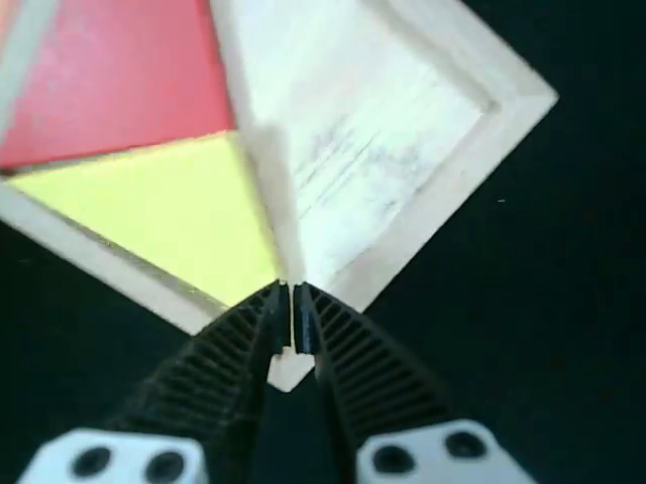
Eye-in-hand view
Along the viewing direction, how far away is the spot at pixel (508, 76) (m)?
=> around 0.121 metres
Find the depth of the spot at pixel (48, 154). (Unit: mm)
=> around 127 millimetres
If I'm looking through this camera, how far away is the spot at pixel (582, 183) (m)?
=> around 0.136 metres
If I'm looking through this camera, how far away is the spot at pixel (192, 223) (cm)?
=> around 13.8 centimetres
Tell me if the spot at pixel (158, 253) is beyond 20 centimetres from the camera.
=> no
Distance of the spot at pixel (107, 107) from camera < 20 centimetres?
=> yes
